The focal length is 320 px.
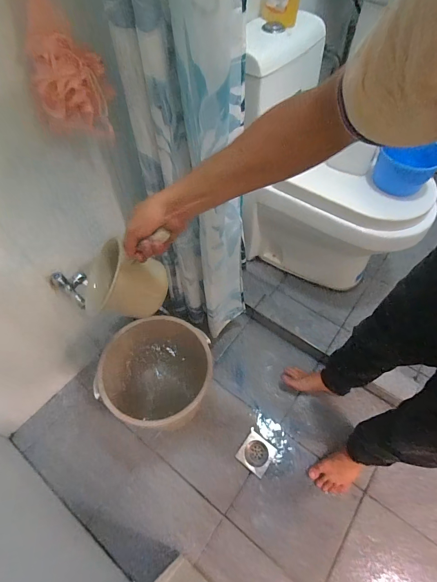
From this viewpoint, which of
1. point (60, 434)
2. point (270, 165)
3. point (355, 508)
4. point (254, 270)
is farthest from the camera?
point (254, 270)

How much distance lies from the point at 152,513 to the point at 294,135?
0.97m

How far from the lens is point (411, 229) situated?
92.6 cm

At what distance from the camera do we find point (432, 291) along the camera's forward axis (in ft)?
1.99

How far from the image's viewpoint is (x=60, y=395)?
106.1 centimetres

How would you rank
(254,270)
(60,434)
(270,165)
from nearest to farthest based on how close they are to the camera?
(270,165)
(60,434)
(254,270)

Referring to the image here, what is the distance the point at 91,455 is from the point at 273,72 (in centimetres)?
122.3

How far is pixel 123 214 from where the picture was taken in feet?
2.78

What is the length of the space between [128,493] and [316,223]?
978mm

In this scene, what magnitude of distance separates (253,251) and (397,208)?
56.1cm

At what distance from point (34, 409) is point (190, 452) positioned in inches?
20.08

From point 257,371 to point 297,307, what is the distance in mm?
297

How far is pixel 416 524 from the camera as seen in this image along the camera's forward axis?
84.5cm

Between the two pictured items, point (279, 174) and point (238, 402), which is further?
point (238, 402)

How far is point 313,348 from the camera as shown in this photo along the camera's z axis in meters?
1.13

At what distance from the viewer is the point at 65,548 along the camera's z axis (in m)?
0.81

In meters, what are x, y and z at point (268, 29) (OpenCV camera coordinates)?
(0.145, -0.763, 0.923)

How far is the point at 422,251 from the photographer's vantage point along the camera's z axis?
120.7 centimetres

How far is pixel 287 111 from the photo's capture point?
0.38m

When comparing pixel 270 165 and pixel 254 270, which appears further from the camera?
pixel 254 270

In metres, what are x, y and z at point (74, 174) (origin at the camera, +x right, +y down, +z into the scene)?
(-0.314, -0.252, 0.688)

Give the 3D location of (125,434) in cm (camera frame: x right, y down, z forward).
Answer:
(-28.6, 44.4, 97.8)
